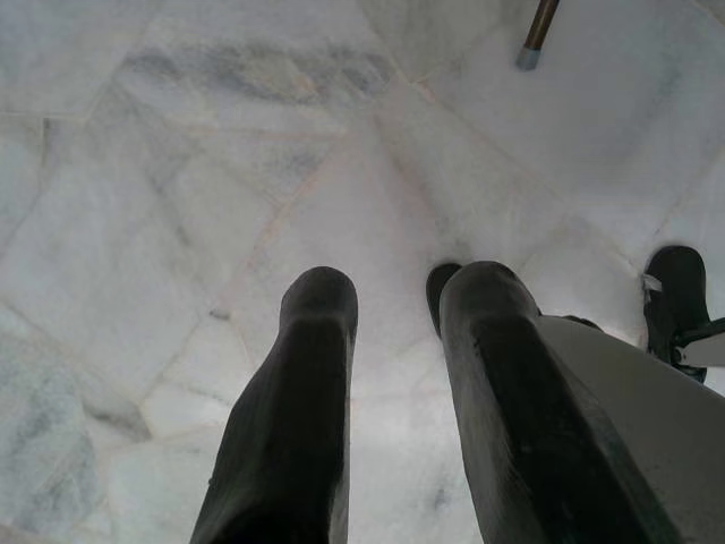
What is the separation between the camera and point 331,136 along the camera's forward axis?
60.7cm

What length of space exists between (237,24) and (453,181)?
0.356 meters

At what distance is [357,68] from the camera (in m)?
0.596

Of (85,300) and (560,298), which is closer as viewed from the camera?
(560,298)

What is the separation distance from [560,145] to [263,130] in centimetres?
38.6

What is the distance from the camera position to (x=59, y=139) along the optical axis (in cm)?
65.1

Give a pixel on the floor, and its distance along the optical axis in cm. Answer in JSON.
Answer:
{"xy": [171, 170], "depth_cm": 63.6}

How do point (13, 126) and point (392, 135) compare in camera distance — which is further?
point (13, 126)

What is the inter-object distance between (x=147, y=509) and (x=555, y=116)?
802mm

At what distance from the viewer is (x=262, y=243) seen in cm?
63.0

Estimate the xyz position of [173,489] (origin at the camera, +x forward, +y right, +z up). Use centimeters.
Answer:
(68.1, -28.6, -32.5)

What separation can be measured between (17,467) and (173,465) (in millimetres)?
255

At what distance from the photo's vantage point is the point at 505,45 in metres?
0.574

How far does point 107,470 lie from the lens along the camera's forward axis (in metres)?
0.690

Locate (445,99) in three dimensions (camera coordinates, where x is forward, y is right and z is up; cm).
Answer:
(58.7, 10.2, 22.0)

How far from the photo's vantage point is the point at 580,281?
1.953 feet

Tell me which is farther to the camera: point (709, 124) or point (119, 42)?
point (119, 42)

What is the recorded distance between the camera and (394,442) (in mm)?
638
